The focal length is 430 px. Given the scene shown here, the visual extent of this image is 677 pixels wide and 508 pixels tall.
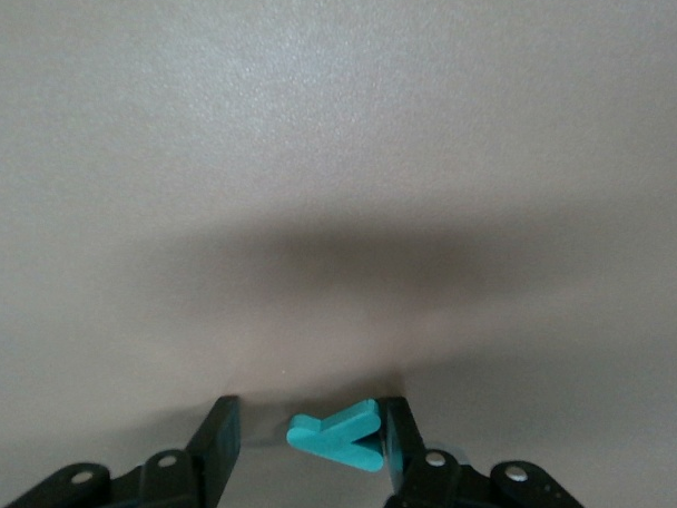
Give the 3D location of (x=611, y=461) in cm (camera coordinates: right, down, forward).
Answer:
(9.9, 7.5, 15.4)

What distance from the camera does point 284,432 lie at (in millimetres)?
154

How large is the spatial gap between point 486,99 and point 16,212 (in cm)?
15.3

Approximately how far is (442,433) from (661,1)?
0.151 m

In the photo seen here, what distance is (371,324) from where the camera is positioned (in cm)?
14.5

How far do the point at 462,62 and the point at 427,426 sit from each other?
121 millimetres

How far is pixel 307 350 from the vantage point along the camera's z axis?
0.483 feet

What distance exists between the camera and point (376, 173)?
13.5 cm

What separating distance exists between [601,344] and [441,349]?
54 millimetres

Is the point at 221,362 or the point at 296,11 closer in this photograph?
the point at 296,11

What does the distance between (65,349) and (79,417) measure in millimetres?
26

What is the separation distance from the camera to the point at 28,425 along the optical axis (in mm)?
154

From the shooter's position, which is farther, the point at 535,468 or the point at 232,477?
the point at 232,477

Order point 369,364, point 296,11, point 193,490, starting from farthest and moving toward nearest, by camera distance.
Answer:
point 369,364 → point 296,11 → point 193,490

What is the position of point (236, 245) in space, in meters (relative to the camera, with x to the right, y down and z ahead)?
(-0.033, -0.003, 0.140)

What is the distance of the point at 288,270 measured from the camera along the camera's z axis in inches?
5.58

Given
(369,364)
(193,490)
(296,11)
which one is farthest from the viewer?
(369,364)

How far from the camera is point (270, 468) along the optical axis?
0.513 ft

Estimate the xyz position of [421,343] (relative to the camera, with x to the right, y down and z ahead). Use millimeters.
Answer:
(28, 30, 146)

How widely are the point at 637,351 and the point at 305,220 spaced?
12.1 centimetres

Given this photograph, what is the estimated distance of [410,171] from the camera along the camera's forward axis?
0.442ft

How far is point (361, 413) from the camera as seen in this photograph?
14.6 cm
